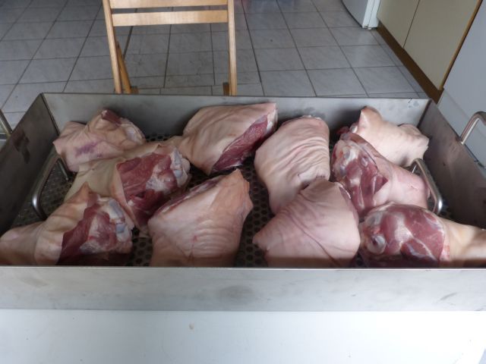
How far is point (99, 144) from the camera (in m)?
0.668
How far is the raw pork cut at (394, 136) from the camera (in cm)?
73.3
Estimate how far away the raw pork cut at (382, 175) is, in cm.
63.4
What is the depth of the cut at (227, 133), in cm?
71.8
